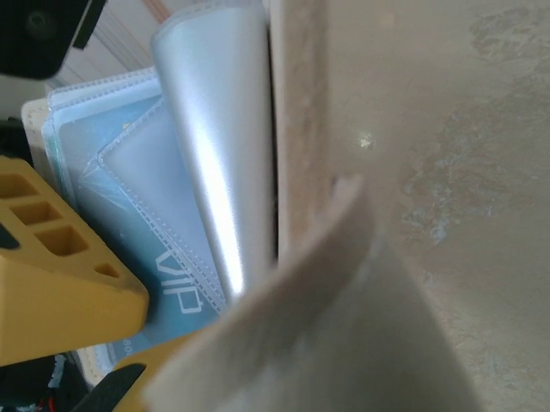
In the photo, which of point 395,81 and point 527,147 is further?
point 395,81

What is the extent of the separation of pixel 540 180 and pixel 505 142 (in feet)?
0.159

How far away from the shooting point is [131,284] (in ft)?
0.308

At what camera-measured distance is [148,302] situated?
0.097 metres

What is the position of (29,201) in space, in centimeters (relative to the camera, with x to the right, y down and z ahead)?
(-6.9, -0.1, 9.5)

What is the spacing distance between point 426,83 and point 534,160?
144mm

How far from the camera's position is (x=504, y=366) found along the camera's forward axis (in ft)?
0.757

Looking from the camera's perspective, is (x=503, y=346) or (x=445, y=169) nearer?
(x=503, y=346)

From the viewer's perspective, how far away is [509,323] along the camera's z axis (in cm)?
24.1

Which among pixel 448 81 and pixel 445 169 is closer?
pixel 445 169

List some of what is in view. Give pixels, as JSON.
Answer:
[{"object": "teal credit card", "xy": [168, 297]}]

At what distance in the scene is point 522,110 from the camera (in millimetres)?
316

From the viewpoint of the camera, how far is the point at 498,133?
315mm

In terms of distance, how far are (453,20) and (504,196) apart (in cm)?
25.5

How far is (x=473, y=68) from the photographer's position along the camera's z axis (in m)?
0.364

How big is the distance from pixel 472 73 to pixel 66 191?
0.402m

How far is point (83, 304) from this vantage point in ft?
0.287

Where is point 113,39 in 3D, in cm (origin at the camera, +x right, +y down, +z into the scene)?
(-28.4, -29.2, 59.7)
